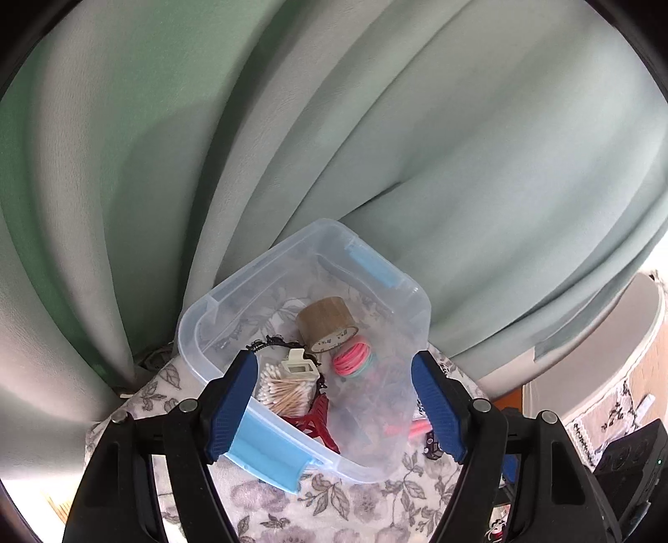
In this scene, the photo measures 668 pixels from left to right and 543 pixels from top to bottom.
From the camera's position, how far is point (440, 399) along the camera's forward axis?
7.9 centimetres

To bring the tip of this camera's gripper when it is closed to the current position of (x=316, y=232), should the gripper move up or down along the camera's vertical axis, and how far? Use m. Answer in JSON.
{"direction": "up", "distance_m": 0.102}

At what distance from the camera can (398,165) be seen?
289 mm

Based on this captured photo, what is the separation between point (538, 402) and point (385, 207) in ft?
1.693

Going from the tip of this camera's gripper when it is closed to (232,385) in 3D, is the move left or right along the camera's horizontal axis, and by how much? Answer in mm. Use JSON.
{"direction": "left", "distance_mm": 37}

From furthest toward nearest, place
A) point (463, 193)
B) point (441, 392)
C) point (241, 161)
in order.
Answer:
point (463, 193), point (241, 161), point (441, 392)

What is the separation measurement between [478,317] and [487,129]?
30.1 cm

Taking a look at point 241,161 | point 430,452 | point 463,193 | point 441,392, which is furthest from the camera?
point 430,452

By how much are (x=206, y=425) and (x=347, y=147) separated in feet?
0.948

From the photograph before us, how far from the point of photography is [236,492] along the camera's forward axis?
0.195 metres

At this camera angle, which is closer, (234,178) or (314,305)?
(234,178)

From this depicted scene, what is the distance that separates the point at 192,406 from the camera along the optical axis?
2.82 inches

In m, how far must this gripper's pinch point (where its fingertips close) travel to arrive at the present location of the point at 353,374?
0.206

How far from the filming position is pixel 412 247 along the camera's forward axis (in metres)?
0.349

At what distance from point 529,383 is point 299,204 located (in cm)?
60.6

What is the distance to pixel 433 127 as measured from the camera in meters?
0.247

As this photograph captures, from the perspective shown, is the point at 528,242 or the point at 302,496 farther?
the point at 528,242

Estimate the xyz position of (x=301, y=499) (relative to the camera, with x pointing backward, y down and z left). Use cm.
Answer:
(-22.1, 24.8, 3.7)

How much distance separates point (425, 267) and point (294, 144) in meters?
0.255

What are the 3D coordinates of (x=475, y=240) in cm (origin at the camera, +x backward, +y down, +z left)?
(-32.2, -6.6, -20.3)

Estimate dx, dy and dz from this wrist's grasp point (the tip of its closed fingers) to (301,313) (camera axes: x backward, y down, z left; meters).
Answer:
(-0.198, 0.000, 0.041)

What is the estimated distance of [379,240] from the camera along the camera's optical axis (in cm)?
35.6

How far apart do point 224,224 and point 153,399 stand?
212 mm

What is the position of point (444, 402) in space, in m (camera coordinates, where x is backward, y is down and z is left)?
(-0.076, 0.040, -0.038)

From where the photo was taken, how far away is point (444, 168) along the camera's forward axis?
0.259 meters

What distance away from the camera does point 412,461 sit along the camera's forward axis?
0.324 meters

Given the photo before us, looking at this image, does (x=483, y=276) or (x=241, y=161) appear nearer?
(x=241, y=161)
